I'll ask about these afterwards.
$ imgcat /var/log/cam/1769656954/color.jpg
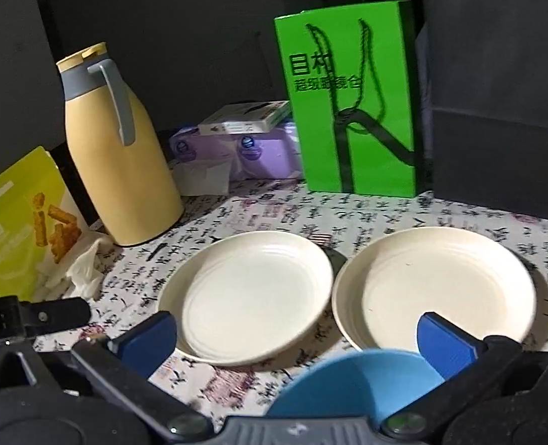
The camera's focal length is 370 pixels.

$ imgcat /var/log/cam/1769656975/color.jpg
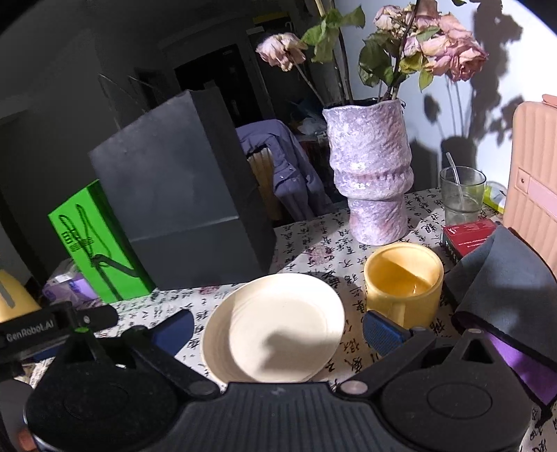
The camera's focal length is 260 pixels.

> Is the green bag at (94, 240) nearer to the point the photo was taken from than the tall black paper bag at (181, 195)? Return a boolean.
false
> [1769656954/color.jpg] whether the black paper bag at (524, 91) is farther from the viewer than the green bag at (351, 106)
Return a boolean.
false
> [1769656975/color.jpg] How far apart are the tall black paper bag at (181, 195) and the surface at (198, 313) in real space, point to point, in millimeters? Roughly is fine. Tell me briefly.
It's about 214 mm.
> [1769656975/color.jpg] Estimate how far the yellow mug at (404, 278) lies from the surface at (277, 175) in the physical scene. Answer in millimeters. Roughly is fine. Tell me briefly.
That's roughly 845 mm.
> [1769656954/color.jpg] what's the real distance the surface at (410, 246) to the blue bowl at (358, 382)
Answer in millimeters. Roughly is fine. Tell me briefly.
My estimate is 217 mm.
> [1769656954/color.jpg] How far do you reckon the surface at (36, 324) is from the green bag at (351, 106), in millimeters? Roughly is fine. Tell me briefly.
Roughly 461 mm.
